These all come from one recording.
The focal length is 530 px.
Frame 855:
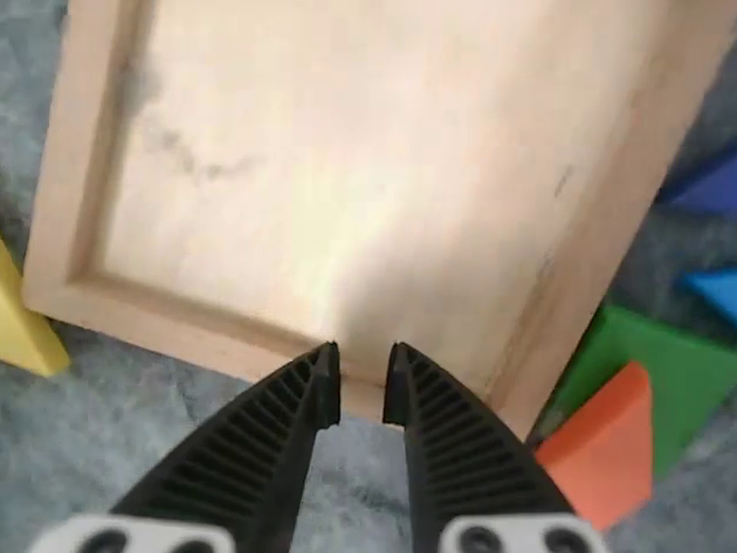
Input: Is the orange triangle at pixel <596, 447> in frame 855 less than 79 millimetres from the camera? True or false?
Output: False.
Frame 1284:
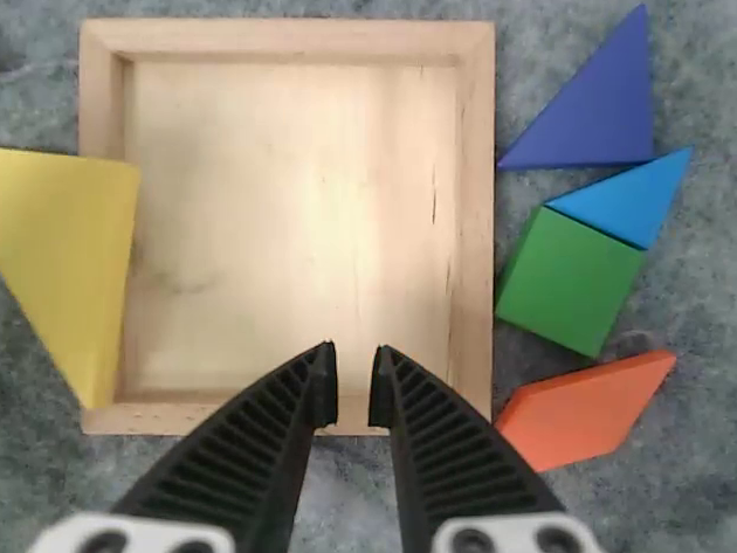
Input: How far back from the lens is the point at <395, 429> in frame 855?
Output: Its depth is about 136 millimetres.
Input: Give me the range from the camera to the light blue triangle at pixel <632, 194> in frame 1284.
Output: Somewhere near 159 millimetres.
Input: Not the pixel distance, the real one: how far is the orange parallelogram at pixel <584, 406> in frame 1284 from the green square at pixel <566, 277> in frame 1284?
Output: Around 39 millimetres.
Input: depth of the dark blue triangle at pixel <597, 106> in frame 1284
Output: Close to 159 millimetres.
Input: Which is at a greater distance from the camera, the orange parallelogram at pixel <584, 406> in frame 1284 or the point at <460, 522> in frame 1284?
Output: My answer is the orange parallelogram at pixel <584, 406> in frame 1284.
